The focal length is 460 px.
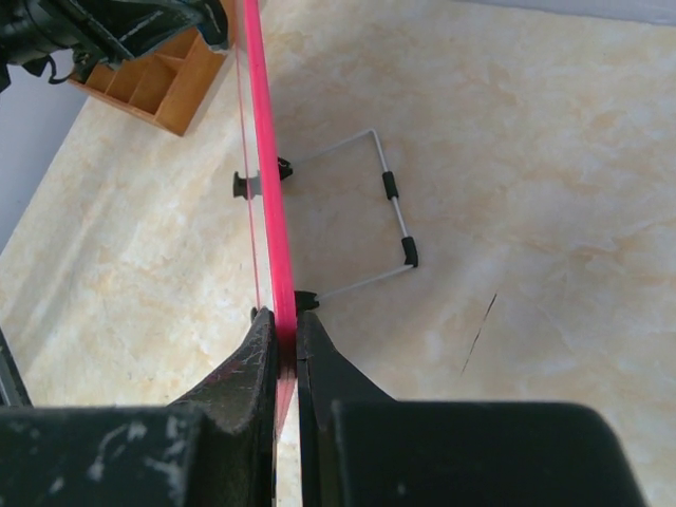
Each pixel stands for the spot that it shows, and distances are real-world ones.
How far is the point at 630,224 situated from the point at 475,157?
0.126m

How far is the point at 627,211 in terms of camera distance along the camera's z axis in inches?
12.87

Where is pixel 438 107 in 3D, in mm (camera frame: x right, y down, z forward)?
(92, -135, 429)

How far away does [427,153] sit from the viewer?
421 mm

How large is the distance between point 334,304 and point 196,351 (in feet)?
0.586

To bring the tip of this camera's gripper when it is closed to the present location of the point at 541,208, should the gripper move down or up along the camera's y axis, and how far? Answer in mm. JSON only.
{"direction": "up", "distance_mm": 55}

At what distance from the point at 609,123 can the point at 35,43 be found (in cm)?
48.0

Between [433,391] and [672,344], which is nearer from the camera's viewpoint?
[672,344]

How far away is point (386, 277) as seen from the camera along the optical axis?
40.6 cm

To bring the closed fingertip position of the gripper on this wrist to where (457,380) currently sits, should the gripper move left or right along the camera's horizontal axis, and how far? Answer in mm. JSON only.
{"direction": "right", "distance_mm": 104}

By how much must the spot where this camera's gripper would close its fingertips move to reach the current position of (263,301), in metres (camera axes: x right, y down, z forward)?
(-0.063, 0.028, 0.316)

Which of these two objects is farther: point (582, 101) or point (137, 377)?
point (137, 377)

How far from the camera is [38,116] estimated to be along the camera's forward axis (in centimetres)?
81.1

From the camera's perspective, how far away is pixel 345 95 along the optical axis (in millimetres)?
492

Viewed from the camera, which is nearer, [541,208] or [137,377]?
[541,208]

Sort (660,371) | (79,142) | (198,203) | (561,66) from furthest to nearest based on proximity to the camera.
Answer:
1. (79,142)
2. (198,203)
3. (561,66)
4. (660,371)

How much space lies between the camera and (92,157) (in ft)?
2.469

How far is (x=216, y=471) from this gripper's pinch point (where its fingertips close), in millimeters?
110

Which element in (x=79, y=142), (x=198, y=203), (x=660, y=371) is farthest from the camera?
(x=79, y=142)

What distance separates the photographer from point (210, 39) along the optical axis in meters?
0.396

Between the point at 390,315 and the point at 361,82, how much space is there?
0.823ft

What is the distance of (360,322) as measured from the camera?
40.5cm

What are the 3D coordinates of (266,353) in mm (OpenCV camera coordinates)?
(-16, 23, 103)

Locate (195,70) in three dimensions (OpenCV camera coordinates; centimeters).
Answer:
(-19.3, -24.8, 60.5)

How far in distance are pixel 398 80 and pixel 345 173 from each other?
0.107 m

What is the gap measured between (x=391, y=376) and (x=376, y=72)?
1.007 feet

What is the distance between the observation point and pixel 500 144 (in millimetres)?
388
